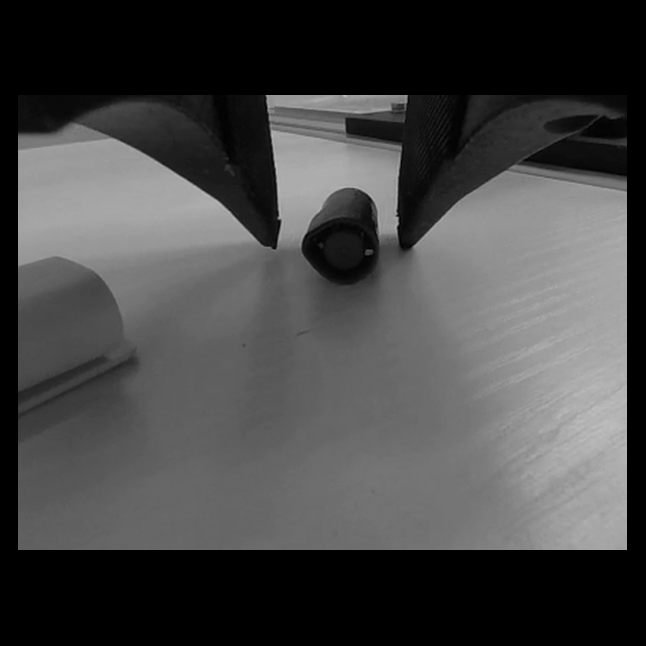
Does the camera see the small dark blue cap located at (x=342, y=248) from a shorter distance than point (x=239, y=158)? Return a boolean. False
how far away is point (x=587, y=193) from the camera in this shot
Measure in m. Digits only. 0.185
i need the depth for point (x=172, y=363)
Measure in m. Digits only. 0.096
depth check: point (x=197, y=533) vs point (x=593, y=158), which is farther point (x=593, y=158)
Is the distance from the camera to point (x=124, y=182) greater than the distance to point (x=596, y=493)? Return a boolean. True
